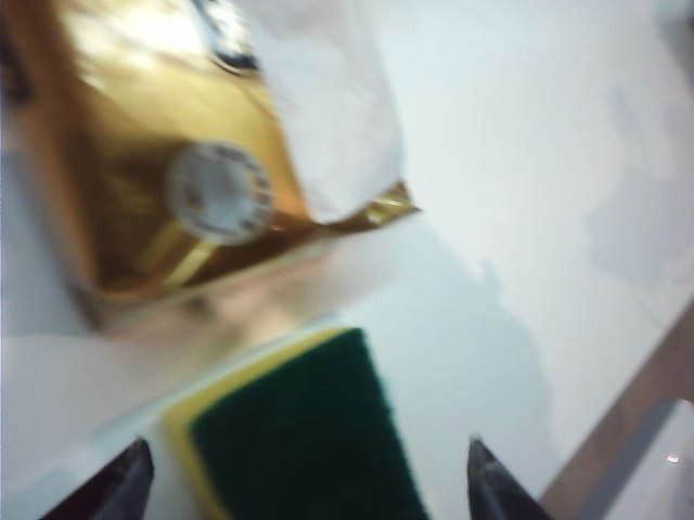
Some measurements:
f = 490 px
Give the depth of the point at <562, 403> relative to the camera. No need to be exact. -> 29 cm
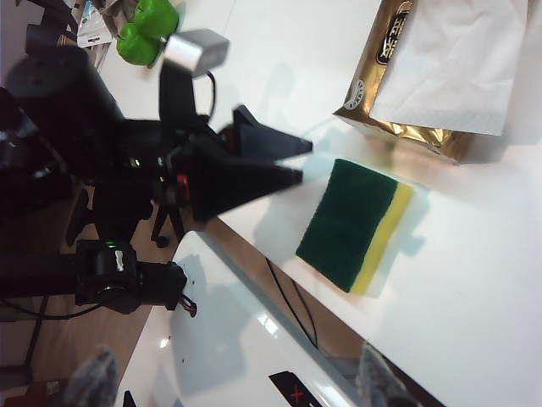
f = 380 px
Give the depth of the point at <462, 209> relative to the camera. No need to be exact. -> 29 cm
